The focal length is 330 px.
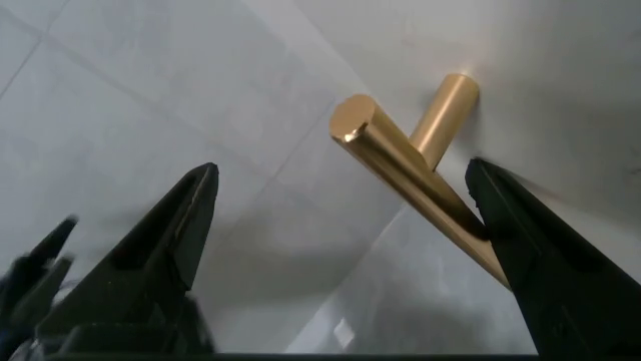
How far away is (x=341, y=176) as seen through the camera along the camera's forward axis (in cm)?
71.3

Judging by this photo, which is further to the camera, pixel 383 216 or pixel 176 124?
pixel 383 216

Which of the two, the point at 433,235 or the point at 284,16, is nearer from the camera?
the point at 284,16

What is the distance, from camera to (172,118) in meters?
0.536

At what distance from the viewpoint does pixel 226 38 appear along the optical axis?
508 millimetres

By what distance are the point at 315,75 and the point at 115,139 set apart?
0.350 metres

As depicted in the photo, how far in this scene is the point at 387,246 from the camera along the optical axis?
2.773 ft

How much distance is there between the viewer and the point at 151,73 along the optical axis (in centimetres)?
49.8

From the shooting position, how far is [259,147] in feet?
2.015

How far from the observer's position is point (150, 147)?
0.546 m

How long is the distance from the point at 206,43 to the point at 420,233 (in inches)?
24.41

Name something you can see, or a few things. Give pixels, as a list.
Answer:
- brass handle (402, 175)

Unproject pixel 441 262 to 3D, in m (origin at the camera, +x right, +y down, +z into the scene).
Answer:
(0.280, 0.190, 0.751)

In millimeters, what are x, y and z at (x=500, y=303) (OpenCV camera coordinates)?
(361, 247, 648)

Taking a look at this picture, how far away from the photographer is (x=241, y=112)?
570mm

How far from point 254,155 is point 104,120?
245 mm

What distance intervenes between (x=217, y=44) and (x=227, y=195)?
276 millimetres
